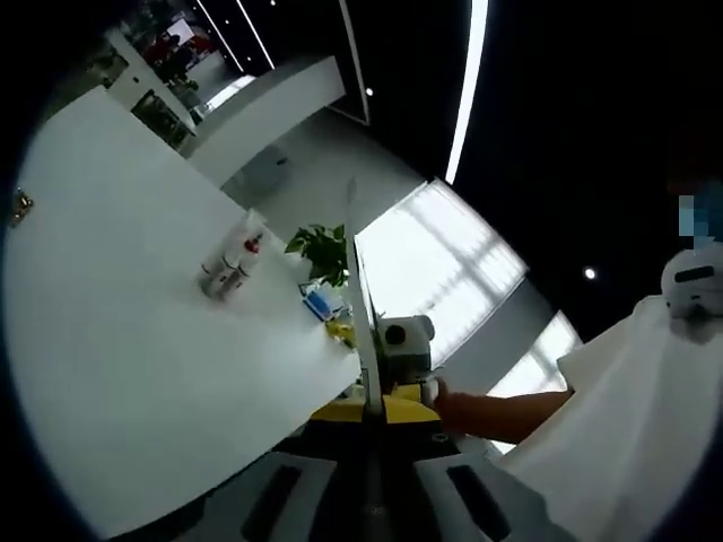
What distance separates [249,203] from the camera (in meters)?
2.96

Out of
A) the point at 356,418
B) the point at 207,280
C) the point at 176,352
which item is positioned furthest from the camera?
the point at 207,280

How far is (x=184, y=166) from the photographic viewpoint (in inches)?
26.53

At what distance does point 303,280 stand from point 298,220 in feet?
6.24

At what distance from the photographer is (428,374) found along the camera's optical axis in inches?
9.80

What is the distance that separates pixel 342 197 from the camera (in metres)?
2.91

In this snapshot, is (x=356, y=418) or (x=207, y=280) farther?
(x=207, y=280)

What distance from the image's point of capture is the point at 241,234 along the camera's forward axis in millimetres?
386

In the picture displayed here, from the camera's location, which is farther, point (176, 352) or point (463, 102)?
point (463, 102)

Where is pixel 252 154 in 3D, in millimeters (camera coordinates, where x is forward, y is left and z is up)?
(2402, 1527, 1675)

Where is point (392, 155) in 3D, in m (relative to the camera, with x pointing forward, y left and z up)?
(3.008, -0.274, 1.855)

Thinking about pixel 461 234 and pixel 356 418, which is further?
pixel 461 234

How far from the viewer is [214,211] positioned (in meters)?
0.73

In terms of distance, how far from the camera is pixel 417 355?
260 mm

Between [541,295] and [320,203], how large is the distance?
10.186ft

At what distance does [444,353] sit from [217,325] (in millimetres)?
2491

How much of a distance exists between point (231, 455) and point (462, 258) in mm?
2851

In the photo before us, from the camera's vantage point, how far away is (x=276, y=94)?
1898mm

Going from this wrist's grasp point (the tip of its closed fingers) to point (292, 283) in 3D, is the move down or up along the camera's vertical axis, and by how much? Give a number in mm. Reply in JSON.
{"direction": "up", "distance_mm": 62}

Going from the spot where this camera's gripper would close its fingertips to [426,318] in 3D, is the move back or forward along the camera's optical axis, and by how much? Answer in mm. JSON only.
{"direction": "forward", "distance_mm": 172}

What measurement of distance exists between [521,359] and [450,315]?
42.99 inches

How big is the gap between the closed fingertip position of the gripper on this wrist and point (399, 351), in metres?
0.14

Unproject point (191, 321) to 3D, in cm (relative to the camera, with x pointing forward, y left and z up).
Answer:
(29.7, 28.9, -5.5)

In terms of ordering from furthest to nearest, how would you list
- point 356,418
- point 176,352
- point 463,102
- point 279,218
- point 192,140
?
point 279,218 > point 192,140 > point 463,102 > point 176,352 > point 356,418

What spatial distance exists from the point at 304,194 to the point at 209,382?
309.8 centimetres

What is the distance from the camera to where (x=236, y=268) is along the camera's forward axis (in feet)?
1.30

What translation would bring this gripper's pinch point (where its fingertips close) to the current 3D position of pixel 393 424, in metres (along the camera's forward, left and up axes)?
(-0.044, -0.010, -0.002)
